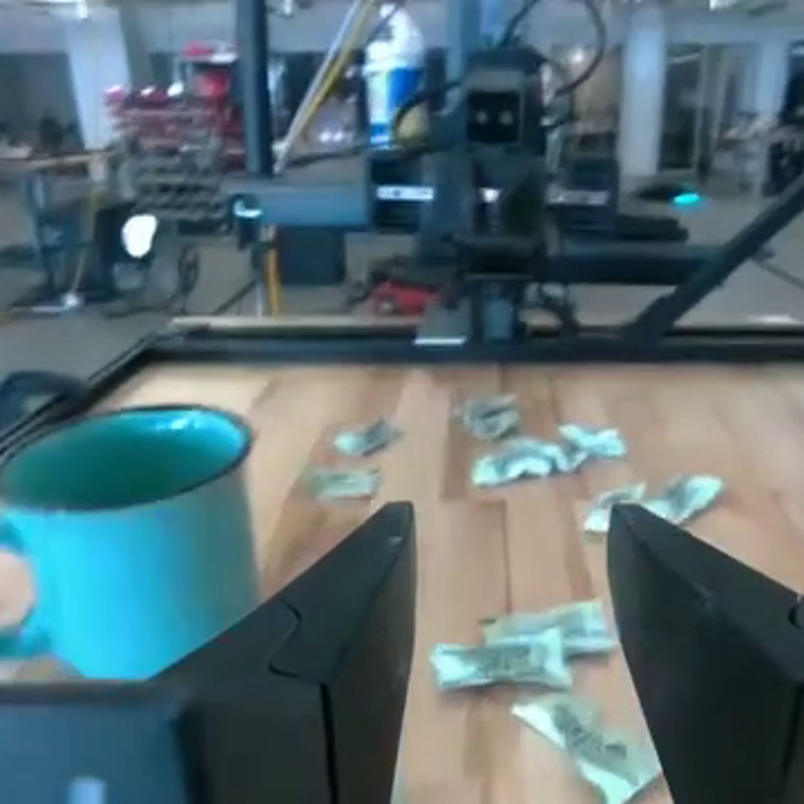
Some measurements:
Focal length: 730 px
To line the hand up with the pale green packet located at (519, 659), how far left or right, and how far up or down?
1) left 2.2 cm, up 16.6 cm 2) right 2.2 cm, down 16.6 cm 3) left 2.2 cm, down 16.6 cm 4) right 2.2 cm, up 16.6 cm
2) right 2.2 cm, down 16.6 cm
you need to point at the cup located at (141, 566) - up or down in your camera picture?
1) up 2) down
2) down
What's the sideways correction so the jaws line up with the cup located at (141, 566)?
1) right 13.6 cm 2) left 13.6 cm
2) left 13.6 cm
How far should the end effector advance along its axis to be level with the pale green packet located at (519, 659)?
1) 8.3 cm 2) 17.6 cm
2) 17.6 cm
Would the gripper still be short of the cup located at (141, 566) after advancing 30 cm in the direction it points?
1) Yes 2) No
2) No
